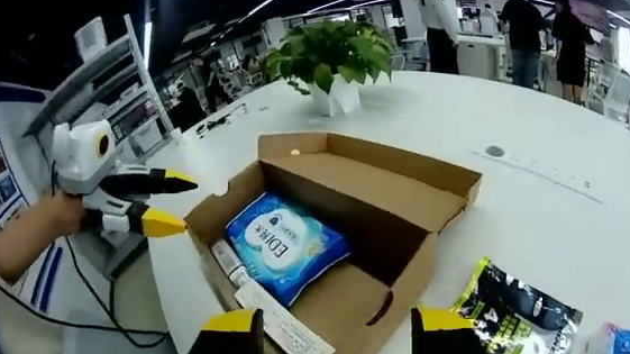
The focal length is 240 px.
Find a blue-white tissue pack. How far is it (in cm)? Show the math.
Pixel: (286, 250)
Edge pixels: (248, 273), (312, 218)
Apparent span = sqrt((312 - 248)**2 + (273 - 218)**2) = 84 px
True span ~ 10.8 cm
Depth = focal length * true span / apparent span = 240 * 10.8 / 84 = 30.9 cm
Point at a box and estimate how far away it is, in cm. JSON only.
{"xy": [339, 185], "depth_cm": 26.8}
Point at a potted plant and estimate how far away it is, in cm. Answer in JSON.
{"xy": [329, 56], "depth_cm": 51.2}
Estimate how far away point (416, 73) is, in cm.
88.7
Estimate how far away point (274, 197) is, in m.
0.364
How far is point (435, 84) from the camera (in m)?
0.724
